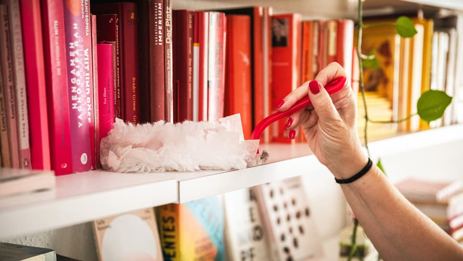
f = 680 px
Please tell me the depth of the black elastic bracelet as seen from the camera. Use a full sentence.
The z-distance from the camera to the black elastic bracelet is 108.2 centimeters.

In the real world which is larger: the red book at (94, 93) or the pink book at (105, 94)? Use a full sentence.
Of the red book at (94, 93) and the pink book at (105, 94), the one you would call bigger is the red book.

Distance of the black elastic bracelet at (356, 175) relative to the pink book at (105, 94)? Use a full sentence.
Taking depth into account, the pink book at (105, 94) and the black elastic bracelet at (356, 175) are 43.0 centimeters apart.

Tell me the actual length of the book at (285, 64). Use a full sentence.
A ruler laid along the book at (285, 64) would read about 21.0 centimeters.

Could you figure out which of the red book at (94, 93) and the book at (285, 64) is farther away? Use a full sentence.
As for the red book at (94, 93) and the book at (285, 64), the farther away is the book.

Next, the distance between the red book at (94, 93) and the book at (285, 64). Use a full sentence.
In the real scene, the red book at (94, 93) and the book at (285, 64) are separated by 36.6 centimeters, point to point.

